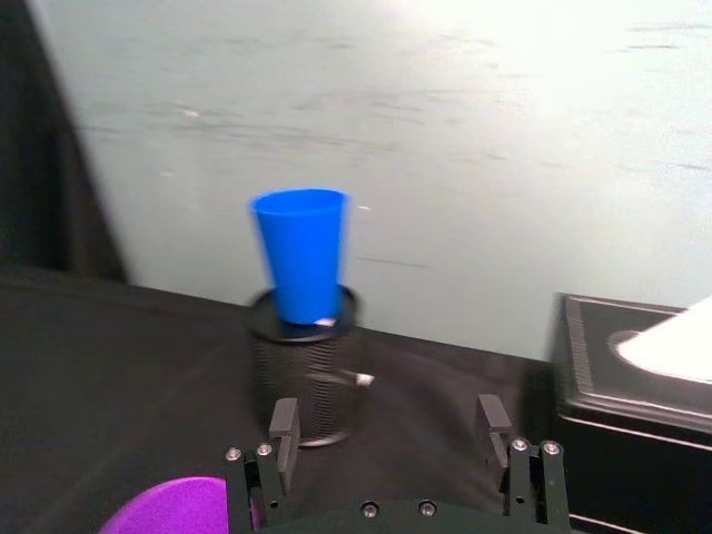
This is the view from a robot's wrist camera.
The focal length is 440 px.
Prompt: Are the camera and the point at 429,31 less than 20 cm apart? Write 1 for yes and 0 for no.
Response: 0

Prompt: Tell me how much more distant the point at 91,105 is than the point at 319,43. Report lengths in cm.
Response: 21.8

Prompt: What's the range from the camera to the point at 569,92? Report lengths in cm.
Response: 53.3

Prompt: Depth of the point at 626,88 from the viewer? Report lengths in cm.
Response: 50.9

